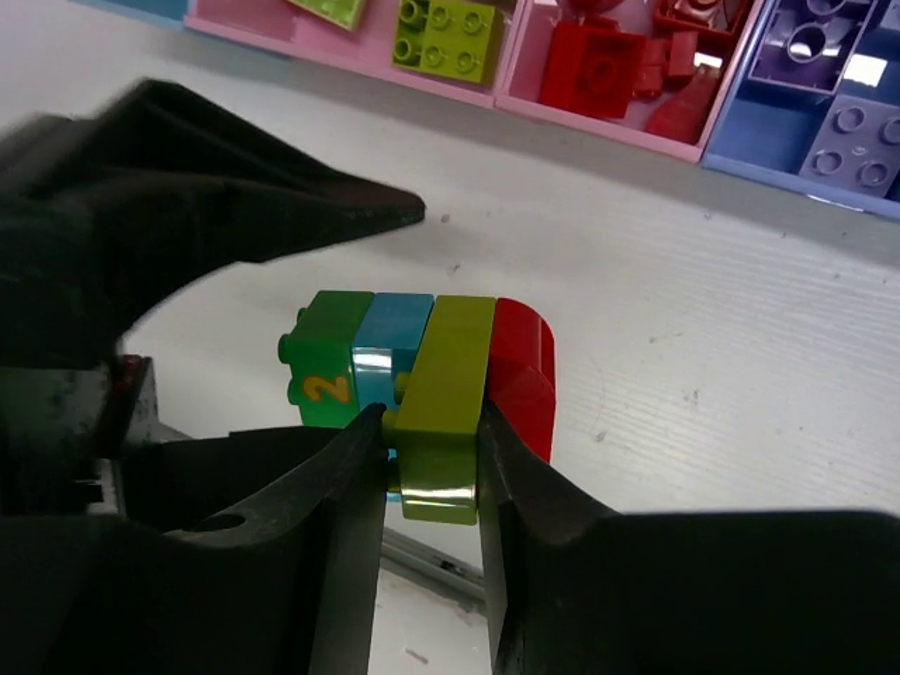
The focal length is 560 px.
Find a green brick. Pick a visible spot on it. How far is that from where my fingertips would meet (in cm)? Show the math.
Where the fingertips would meet: at (433, 413), depth ~ 14.9 cm
Green brick: at (317, 355), depth ~ 15.8 cm
Forward = object depth - fingertip depth = 15.8 - 14.9 = 0.9 cm
Right of the fingertips ~ -3.3 cm
Down from the fingertips ~ -1.5 cm
Straight-line distance = sqrt(forward**2 + right**2 + down**2) = sqrt(0.9**2 + (-3.3)**2 + (-1.5)**2) = 3.7 cm
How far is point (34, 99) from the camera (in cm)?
38.4
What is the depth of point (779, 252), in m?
0.246
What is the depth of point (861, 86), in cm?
20.9
